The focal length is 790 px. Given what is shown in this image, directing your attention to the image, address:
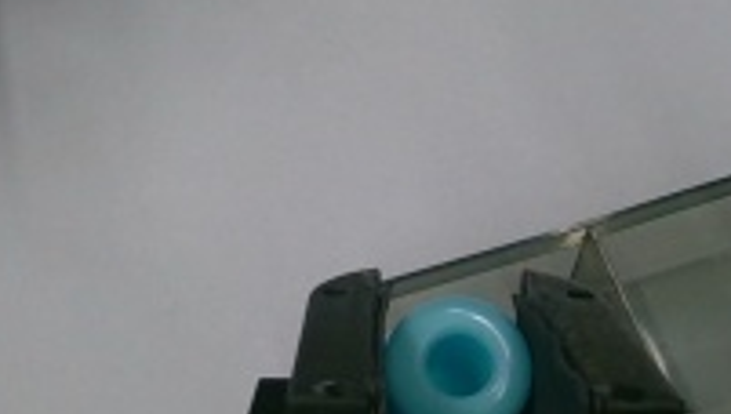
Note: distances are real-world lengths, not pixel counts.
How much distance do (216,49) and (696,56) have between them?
154 millimetres

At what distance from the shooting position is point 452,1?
270 millimetres

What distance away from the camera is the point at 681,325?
0.676ft

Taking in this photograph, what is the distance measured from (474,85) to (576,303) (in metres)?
0.164

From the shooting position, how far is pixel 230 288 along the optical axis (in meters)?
0.226

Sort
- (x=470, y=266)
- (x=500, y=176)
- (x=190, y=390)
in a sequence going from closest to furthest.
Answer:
(x=470, y=266), (x=190, y=390), (x=500, y=176)

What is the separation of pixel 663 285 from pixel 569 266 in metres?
0.043

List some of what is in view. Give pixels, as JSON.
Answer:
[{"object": "blue ring", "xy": [456, 368]}]

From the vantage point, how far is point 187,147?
0.252m

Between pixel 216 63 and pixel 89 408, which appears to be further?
pixel 216 63

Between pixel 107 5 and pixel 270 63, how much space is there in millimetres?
67

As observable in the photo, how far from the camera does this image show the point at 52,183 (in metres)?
0.250

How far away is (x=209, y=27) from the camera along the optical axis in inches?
10.81

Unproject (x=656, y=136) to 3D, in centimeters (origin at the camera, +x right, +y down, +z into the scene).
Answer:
(8.6, -2.1, 23.7)

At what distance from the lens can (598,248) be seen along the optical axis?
0.177 m

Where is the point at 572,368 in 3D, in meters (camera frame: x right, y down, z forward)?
(0.021, 0.017, 0.080)

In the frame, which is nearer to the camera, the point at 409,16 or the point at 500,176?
the point at 500,176

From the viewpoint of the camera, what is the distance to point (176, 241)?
23.6 centimetres
